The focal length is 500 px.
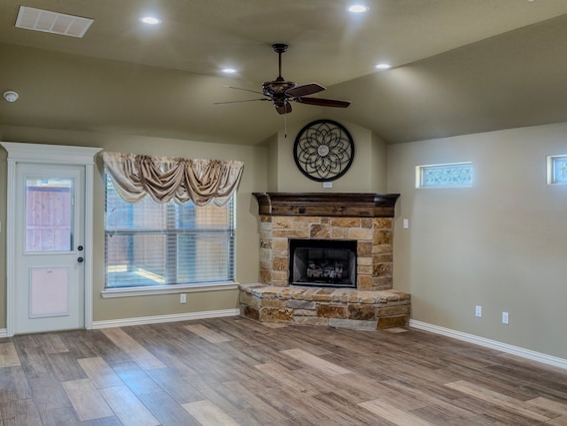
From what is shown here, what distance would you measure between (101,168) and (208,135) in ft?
4.56

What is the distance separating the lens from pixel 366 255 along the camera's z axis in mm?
6411

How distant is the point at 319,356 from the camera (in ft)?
16.3

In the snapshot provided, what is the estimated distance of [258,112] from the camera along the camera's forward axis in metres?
6.20

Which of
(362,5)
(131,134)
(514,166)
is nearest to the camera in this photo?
(362,5)

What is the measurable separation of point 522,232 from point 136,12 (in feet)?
13.6

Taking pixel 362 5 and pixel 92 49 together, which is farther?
pixel 92 49

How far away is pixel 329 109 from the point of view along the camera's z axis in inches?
249

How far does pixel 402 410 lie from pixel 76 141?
4576 mm

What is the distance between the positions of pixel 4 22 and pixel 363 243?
176 inches

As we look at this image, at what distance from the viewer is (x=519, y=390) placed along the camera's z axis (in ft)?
13.5

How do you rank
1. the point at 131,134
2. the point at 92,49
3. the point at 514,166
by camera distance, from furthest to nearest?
the point at 131,134
the point at 514,166
the point at 92,49

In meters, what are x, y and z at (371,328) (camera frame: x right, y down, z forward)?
(1.06, 1.40, 6.09)

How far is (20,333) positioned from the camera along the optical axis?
5.65 m

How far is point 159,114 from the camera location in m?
5.82

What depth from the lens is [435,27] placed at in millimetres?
3618

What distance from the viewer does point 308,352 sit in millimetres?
5116

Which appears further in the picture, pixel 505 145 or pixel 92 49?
pixel 505 145

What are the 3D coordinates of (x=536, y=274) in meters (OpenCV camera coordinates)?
(2.51, 0.61, 4.97)

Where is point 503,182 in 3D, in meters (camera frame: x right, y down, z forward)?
(2.32, -0.33, 5.28)

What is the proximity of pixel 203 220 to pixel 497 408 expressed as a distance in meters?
4.24

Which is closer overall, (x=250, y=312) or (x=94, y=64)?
(x=94, y=64)

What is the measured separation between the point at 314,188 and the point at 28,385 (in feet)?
13.2
